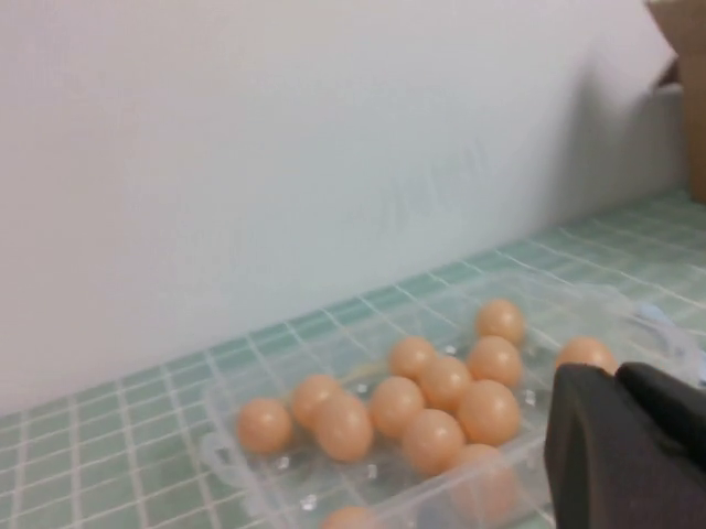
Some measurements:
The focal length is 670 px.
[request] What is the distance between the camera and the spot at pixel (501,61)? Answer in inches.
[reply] Approx. 31.2in.
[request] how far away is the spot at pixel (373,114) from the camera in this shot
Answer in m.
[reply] Approx. 0.748m.
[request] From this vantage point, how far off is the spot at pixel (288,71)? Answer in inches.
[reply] Approx. 27.4in.
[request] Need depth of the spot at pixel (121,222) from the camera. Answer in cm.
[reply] Approx. 67.7cm.
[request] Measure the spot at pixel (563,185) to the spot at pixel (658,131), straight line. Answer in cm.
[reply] Approx. 16.1cm.
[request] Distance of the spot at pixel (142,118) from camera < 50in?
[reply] Yes.
